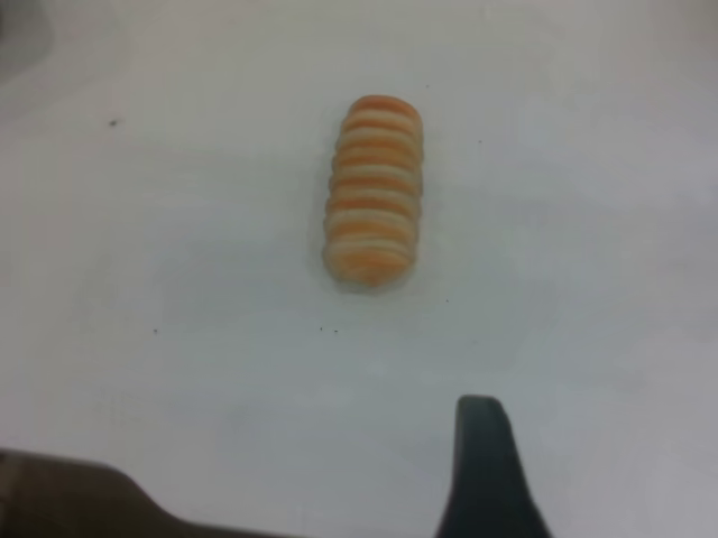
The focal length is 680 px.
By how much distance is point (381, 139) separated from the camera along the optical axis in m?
0.47

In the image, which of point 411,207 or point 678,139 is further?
point 678,139

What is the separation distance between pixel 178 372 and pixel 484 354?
0.651ft

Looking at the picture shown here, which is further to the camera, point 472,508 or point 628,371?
point 628,371

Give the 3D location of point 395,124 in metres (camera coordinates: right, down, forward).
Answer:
(0.029, -0.105, 0.477)

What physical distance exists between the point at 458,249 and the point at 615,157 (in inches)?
5.95

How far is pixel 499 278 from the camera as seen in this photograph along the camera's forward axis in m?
0.48

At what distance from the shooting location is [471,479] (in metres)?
0.10

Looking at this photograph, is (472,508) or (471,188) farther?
(471,188)

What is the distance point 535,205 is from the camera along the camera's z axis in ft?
1.66

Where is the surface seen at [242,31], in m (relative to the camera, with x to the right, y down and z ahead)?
(-0.091, -0.200, 0.565)

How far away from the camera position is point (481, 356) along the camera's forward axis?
451mm

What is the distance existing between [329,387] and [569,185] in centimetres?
23.8

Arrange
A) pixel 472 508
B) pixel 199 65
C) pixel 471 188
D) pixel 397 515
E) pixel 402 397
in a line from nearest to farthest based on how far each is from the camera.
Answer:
pixel 472 508 < pixel 397 515 < pixel 402 397 < pixel 471 188 < pixel 199 65

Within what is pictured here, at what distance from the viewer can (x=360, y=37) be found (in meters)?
0.57

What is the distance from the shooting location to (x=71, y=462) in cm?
41.1

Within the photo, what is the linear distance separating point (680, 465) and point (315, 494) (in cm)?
22.6

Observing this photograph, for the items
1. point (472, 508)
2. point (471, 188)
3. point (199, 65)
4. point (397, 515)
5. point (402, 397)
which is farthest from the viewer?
point (199, 65)

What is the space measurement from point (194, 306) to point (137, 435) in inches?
3.53

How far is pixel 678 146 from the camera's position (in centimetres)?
53.4

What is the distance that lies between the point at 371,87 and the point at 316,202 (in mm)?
116

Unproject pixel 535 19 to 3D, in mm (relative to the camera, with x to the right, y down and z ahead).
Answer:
(155, -218, 587)

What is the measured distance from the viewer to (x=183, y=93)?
0.54 m
